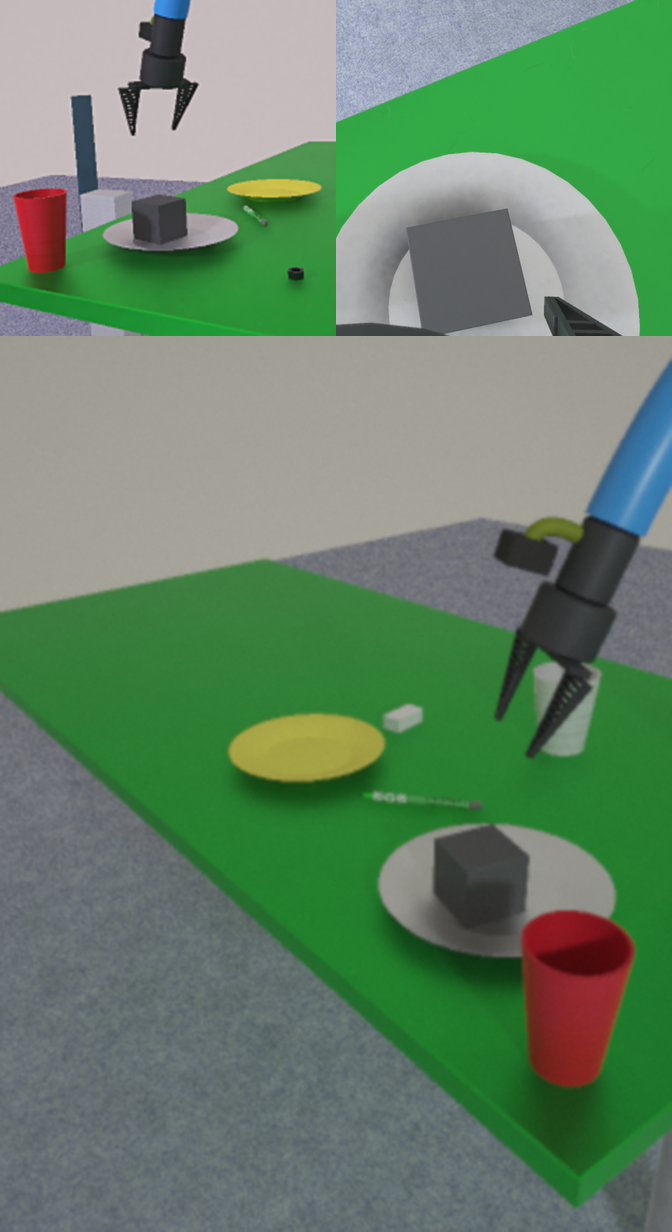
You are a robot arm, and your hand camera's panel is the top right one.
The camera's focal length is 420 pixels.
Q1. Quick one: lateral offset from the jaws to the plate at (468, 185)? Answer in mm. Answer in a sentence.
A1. Centering the tool tip on the plate at (468, 185) calls for a sideways translation of 11 mm right.

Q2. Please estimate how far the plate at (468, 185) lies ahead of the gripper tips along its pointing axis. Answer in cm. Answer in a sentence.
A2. The axial distance from the jaws to the plate at (468, 185) is 18.8 cm.

